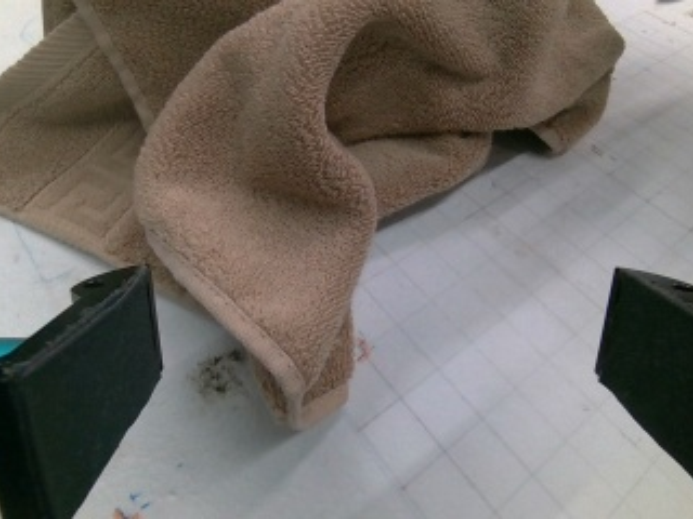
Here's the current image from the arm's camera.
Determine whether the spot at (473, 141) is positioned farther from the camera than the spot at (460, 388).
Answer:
Yes
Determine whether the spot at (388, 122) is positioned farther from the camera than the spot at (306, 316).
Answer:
Yes
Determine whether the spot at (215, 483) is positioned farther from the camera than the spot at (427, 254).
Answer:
No
